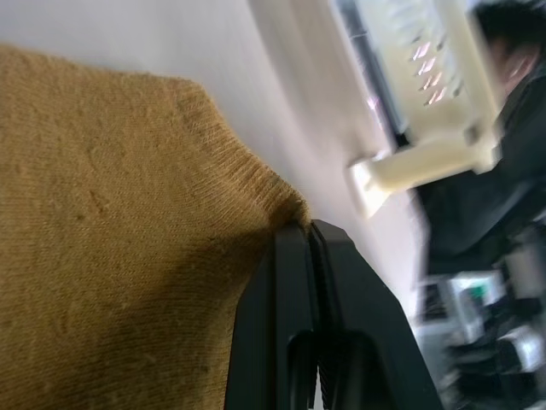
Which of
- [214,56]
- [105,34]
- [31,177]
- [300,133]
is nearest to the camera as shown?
[31,177]

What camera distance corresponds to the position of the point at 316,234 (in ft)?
0.272

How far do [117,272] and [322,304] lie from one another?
0.139 feet

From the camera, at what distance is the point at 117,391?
0.063 m

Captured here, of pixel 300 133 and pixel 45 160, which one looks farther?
pixel 300 133

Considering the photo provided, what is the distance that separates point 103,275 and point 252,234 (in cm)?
3.9

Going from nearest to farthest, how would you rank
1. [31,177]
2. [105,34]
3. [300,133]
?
[31,177] → [105,34] → [300,133]

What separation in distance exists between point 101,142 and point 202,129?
1.11 inches

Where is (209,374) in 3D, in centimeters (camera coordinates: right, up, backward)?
(-1.4, -3.7, -7.4)

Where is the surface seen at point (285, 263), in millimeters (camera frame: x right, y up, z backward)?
(2, -11, -69)

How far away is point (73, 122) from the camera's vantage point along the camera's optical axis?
7.1cm

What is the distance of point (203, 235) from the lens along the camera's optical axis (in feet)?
0.279

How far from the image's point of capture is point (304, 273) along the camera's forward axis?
0.068m

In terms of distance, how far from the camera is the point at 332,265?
6.9 centimetres

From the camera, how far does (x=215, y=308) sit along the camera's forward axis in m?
0.082

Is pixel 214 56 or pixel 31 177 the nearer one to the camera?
pixel 31 177

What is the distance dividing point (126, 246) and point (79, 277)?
11 millimetres

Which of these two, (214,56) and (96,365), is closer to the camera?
(96,365)

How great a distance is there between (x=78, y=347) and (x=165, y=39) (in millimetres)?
93

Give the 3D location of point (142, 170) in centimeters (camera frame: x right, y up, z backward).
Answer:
(-3.1, 0.9, -7.9)

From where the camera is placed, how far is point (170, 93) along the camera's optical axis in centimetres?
9.0

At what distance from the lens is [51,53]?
71 millimetres

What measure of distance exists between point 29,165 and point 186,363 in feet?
0.166
